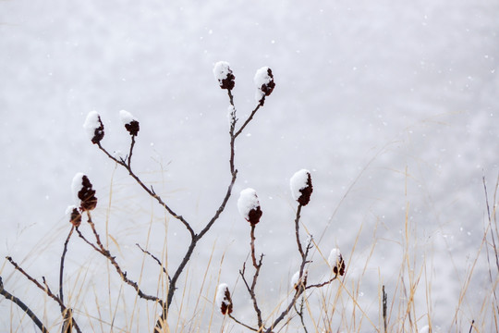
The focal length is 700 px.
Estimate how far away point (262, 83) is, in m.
2.71
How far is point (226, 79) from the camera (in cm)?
277.0
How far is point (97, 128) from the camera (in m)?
2.67
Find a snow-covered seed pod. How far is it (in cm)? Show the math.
Location: (83, 192)
Endpoints: (78, 173), (89, 210)
Size in pixels = sqrt((89 - 78)**2 + (210 - 173)**2) = 39 px
True size ~ 13.5 cm
Depth = focal length * true size / size in pixels = 700 * 13.5 / 39 = 242.3 cm
